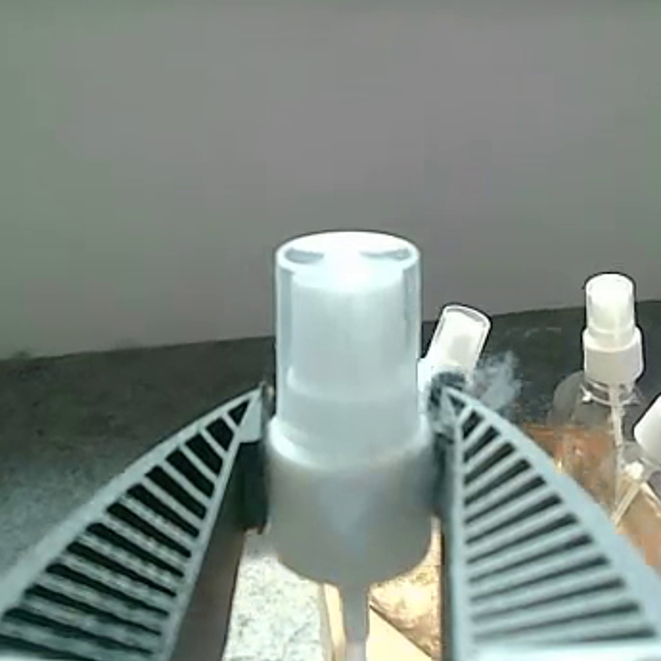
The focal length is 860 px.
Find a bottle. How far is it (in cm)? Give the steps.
Position in the image: (596, 403)
Edge pixels: (567, 376), (642, 398)
Apparent size = √((642 - 567)² + (398 - 376)²) = 78 px
True size ≈ 3.1 cm
Distance = focal length · true size / apparent size = 860 · 3.1 / 78 = 34.2 cm
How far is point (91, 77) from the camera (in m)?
0.431
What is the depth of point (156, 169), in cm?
46.6
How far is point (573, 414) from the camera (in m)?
0.366
